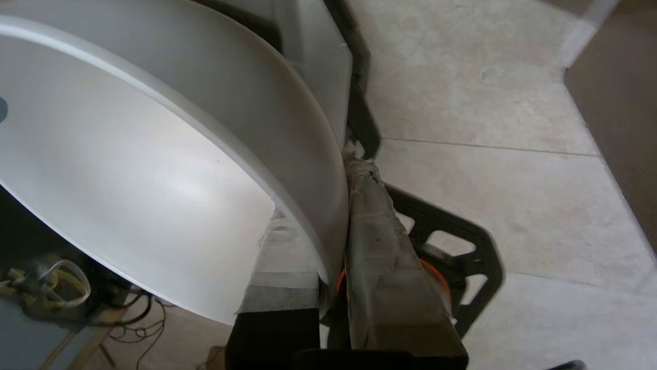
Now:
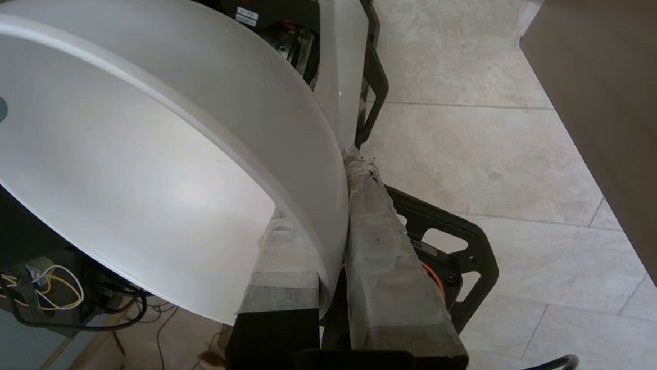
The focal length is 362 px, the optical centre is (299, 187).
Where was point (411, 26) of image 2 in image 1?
[416, 47]
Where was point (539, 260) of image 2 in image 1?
[568, 323]
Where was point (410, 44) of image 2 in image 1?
[415, 70]
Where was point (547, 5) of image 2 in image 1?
[608, 27]
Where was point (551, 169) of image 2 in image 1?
[591, 226]
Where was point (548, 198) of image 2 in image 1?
[584, 258]
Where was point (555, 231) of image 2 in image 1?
[590, 294]
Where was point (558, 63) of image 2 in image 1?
[636, 131]
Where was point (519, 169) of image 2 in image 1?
[549, 223]
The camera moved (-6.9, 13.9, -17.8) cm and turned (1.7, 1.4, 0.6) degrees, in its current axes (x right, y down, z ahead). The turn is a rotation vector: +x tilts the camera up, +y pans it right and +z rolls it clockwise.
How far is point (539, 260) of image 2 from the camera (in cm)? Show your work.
In image 1: (568, 323)
Lens distortion: small
With the camera's turn undone = (568, 323) rotated by (-1.7, -1.4, -0.6) degrees = (559, 330)
Parallax in y = 330 - 260 = 70 px
Pixels from centre = 330 - 187 = 143 px
Depth = (focal length · move down - pixels from centre · move ahead) / parallax = (362 · 13.9 - 143 · (-17.8)) / 70 = (5031.8 - (-2545.4)) / 70 = 7577.2 / 70 = 108.2 cm
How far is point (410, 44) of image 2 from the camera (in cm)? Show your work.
In image 1: (415, 70)
Lens distortion: small
With the camera's turn undone = (415, 70) rotated by (-1.7, -1.4, -0.6) degrees = (403, 81)
Parallax in y = 81 - 44 = 37 px
Pixels from centre = 81 - 187 = -106 px
Depth = (focal length · move down - pixels from centre · move ahead) / parallax = (362 · 13.9 - (-106) · (-17.8)) / 37 = (5031.8 - 1886.8) / 37 = 3145 / 37 = 85.0 cm
